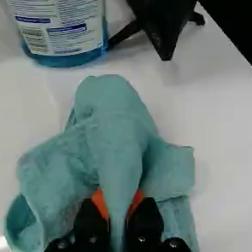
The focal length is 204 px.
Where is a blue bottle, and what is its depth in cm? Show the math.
Location: (55, 8)
Edges: (12, 13), (104, 4)
Apparent size = √((104 - 12)² + (13 - 4)²) = 92 px
Physical size ≈ 9.5 cm
Distance from the camera = focal length · physical size / apparent size = 204 · 9.5 / 92 = 21.1 cm
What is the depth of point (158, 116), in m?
0.25
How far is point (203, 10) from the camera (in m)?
0.32
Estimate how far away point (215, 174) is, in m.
0.22
